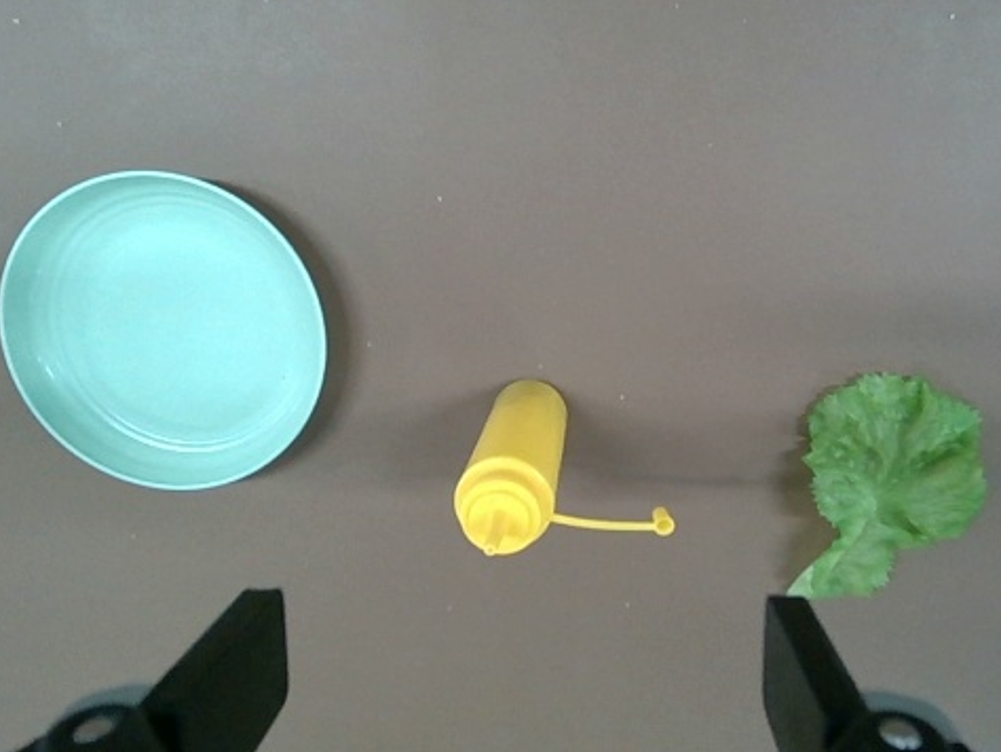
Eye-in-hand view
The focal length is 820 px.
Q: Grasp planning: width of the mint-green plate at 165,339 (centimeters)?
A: 19.4 cm
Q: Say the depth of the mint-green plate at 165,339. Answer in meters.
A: 0.508 m
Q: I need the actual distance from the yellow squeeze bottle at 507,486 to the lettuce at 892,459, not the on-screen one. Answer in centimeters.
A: 27.0 cm
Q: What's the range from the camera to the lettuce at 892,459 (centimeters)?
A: 51.6 cm
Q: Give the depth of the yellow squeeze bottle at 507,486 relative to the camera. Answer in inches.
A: 14.7 in
